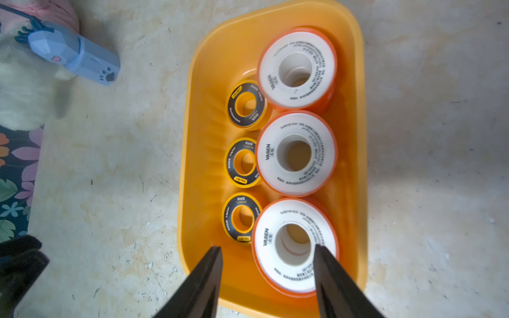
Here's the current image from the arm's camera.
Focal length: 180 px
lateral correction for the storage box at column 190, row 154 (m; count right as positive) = -0.07
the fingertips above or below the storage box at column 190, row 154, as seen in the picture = below
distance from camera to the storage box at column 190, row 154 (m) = 0.18
